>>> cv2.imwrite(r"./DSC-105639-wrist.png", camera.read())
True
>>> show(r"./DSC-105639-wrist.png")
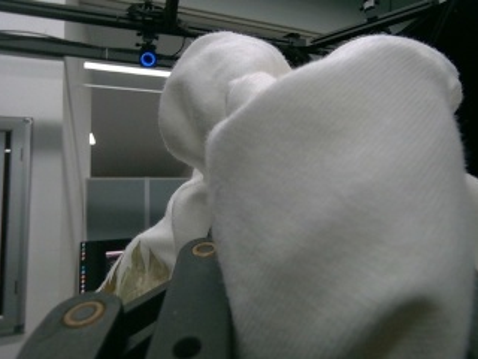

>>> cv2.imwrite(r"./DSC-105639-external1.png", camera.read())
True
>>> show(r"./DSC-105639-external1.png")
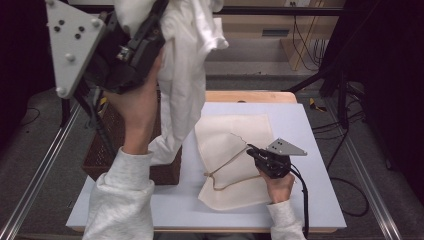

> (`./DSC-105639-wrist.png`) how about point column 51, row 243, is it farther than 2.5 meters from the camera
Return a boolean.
false
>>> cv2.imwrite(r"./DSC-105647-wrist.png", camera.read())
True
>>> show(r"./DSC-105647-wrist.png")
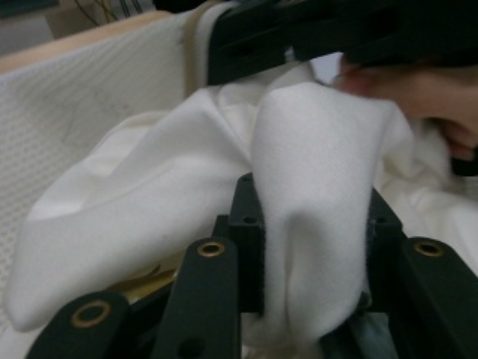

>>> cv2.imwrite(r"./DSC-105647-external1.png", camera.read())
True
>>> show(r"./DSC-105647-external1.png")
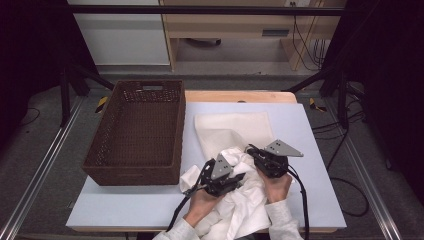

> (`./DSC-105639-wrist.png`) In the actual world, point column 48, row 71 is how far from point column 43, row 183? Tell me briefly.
That's roughly 0.5 meters.
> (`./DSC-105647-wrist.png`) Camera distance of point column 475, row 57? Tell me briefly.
About 0.1 meters from the camera.
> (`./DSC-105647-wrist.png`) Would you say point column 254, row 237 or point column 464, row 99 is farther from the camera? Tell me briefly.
It would be point column 464, row 99.
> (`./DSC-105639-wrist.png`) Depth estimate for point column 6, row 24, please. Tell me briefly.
About 1.4 meters from the camera.
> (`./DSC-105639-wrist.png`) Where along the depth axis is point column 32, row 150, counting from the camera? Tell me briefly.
The camera is 1.3 meters from point column 32, row 150.
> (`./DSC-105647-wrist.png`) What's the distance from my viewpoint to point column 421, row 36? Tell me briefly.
About 0.1 meters.
